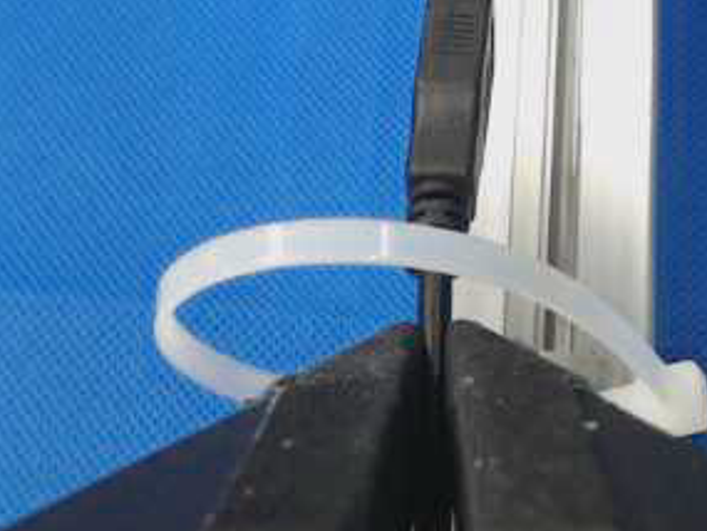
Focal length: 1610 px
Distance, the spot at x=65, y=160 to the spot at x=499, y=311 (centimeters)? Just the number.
8
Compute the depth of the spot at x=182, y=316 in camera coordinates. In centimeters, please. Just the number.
23
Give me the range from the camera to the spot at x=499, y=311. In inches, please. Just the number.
8
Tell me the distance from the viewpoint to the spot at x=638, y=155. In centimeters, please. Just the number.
21
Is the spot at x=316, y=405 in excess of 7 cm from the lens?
yes
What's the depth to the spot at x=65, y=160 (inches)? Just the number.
9
